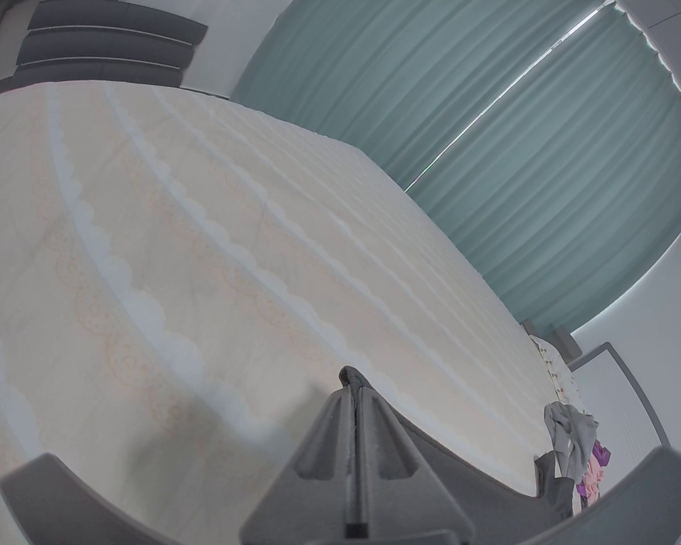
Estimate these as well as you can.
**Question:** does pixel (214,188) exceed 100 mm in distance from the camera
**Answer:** yep

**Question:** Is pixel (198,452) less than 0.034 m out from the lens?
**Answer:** nope

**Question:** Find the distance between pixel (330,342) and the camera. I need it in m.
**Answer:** Maybe 0.159 m.

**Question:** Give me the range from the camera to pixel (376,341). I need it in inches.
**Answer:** Depth: 7.5 in.

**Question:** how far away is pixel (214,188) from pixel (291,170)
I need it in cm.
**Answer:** Straight line: 16.7 cm.

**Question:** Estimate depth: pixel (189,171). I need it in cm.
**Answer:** 17.6 cm from the camera.

